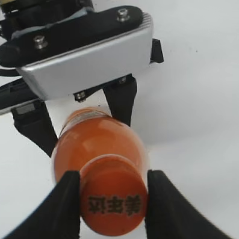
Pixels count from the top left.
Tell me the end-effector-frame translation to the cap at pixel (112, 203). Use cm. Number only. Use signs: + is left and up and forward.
+0.1, -0.2, -0.3
